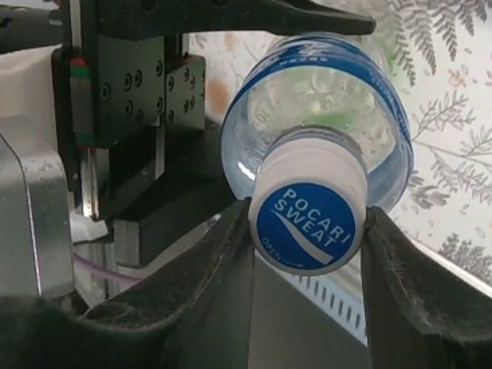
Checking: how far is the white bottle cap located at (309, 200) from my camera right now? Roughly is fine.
12cm
